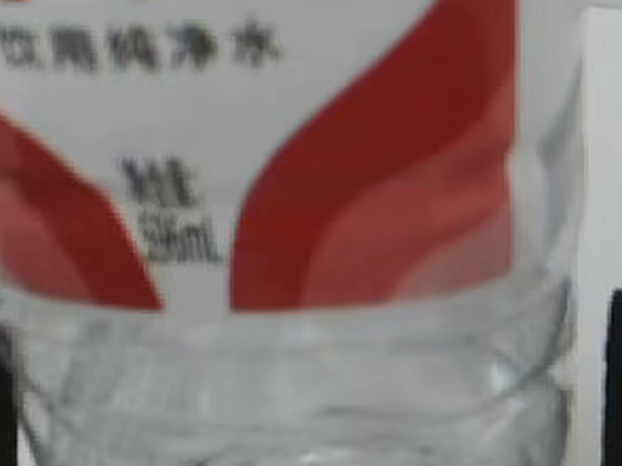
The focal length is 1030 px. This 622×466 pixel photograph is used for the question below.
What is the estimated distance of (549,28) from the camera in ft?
1.045

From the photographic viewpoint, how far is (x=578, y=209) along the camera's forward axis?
25.0cm

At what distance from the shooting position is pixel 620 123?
27.9cm

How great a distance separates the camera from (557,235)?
24.2cm
